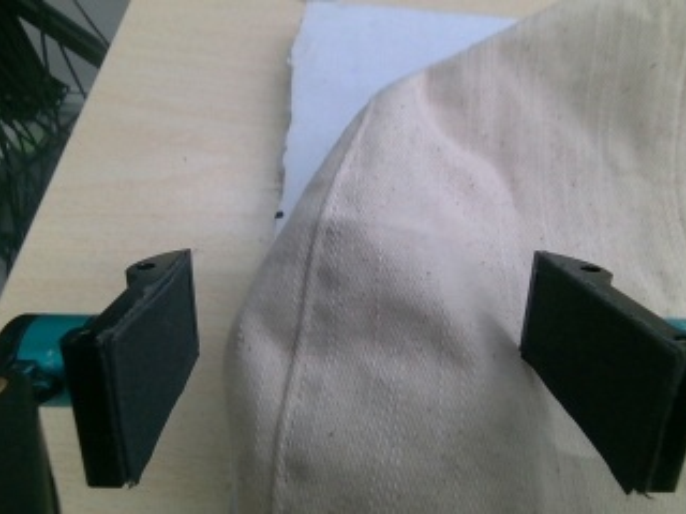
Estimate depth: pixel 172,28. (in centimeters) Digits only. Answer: 24.3
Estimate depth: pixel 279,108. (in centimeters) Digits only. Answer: 22.3
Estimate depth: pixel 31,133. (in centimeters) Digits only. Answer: 90.5
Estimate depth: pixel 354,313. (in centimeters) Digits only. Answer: 9.3
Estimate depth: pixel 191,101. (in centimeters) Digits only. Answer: 21.8
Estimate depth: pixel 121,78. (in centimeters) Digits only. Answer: 22.0
